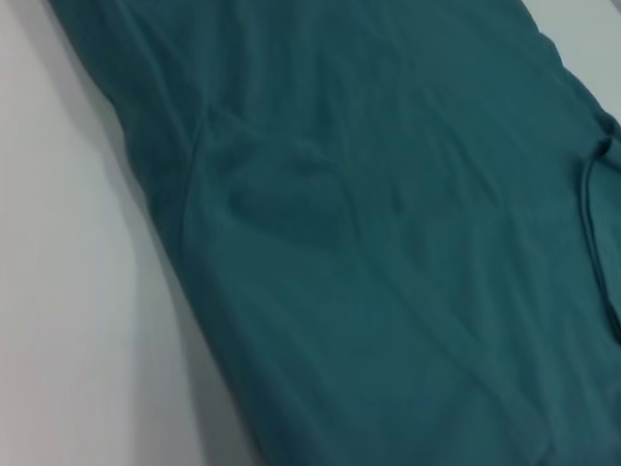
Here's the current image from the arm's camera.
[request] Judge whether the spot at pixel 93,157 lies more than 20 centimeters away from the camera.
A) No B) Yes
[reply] B) Yes
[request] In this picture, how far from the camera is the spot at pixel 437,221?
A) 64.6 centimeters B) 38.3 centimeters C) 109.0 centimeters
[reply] B) 38.3 centimeters
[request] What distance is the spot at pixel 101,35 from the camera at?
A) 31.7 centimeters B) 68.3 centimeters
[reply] A) 31.7 centimeters
